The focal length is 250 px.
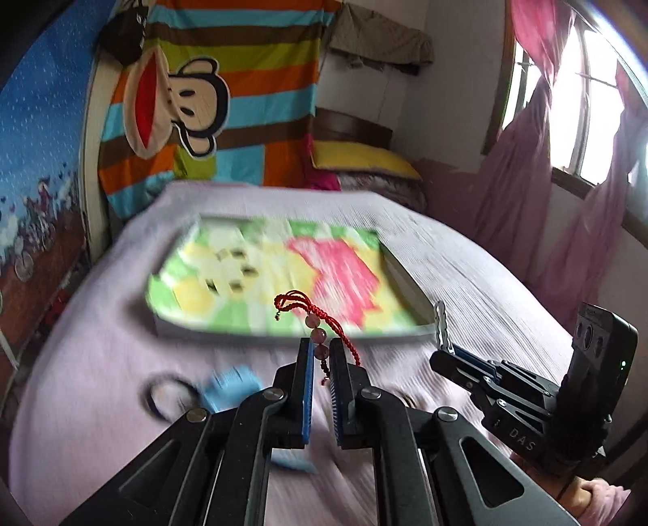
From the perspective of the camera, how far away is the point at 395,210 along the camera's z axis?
0.624 m

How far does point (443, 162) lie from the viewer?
1256mm

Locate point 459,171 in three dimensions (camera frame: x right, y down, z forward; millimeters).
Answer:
(787, -625, 1149)

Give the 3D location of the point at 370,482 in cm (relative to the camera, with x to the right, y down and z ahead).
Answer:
(4.0, 16.1, 14.9)

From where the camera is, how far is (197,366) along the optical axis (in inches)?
8.14

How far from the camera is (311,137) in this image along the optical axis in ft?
4.141

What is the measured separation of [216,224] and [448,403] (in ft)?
1.416

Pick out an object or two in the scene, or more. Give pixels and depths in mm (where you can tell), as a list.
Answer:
- red cord bracelet [314, 323]
- pale purple bed cover [466, 259]: 493 mm
- dark hair ring [166, 394]

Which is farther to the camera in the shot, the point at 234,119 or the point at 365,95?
the point at 365,95

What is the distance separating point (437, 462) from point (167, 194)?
112.6 cm

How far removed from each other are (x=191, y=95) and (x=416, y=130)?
1494mm

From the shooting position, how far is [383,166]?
4.075 ft

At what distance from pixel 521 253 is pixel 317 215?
35.22 inches

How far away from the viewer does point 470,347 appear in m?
0.307

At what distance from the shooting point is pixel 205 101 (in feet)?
3.414

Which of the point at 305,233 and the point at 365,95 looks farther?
the point at 365,95

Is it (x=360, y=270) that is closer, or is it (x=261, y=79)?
(x=360, y=270)

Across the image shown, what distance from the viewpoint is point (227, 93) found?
1.095 metres
